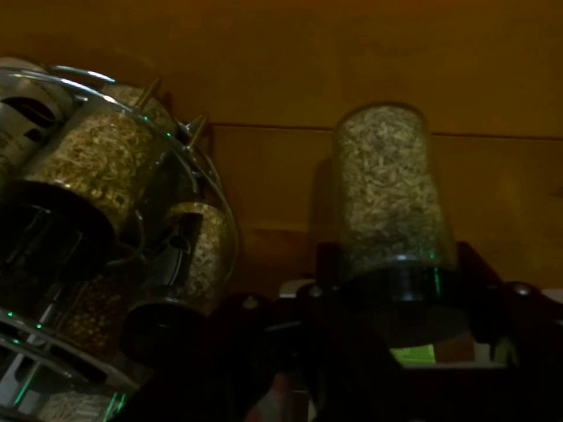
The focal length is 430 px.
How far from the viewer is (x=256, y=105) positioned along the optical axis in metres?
0.23

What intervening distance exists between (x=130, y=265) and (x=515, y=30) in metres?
0.23

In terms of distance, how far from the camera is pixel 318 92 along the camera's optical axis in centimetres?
22.3

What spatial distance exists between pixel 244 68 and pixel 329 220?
0.11 metres

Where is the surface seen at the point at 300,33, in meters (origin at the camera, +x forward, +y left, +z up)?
(0.207, -0.009, 0.085)

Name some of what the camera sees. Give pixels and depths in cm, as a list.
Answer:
- bottle (386, 187): 15.4 cm

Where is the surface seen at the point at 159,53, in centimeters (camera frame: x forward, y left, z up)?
(22.4, 6.1, 8.0)

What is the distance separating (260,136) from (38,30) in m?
0.12

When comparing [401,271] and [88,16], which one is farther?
[88,16]

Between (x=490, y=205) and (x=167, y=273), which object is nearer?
(x=167, y=273)

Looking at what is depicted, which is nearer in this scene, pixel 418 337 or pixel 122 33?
pixel 418 337

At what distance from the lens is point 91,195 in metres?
0.17

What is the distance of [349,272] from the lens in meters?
0.14

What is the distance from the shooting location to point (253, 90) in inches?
8.98

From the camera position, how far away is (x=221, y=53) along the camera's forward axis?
0.717 ft

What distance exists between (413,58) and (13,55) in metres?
0.20

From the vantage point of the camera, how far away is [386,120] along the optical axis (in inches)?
6.86

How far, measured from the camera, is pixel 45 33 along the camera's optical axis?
22.6cm
